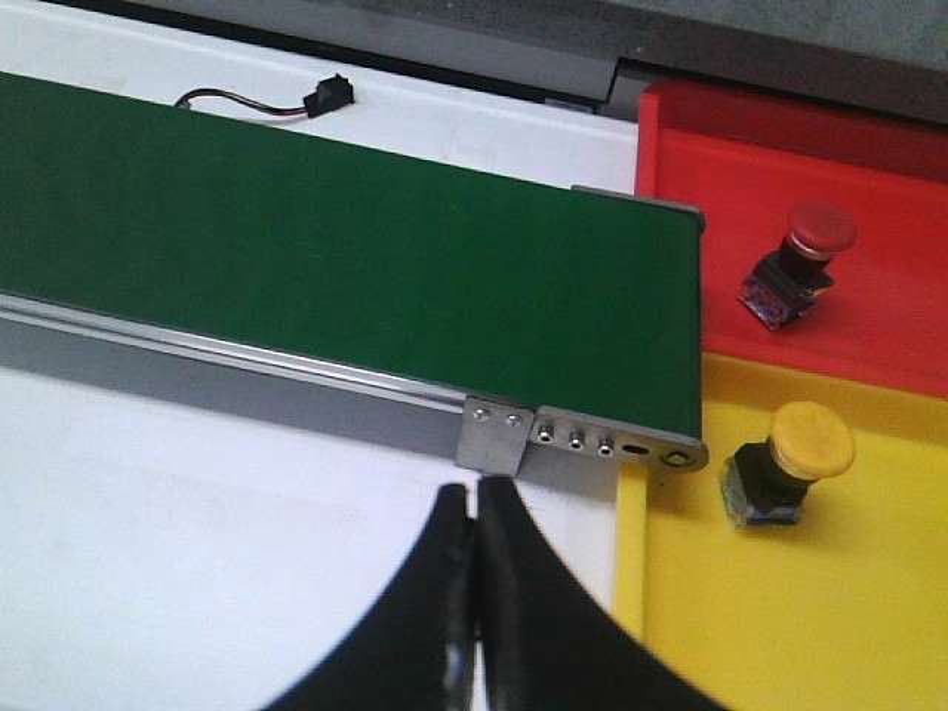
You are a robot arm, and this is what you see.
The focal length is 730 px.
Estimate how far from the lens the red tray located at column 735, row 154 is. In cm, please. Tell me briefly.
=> That's 56.2 centimetres.
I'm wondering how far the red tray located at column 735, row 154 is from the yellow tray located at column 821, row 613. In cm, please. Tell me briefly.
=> Approximately 34.4 centimetres.
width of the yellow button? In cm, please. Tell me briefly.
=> About 3.7 centimetres, judging by the image.
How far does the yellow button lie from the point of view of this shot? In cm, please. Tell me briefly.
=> Estimated at 32.9 centimetres.
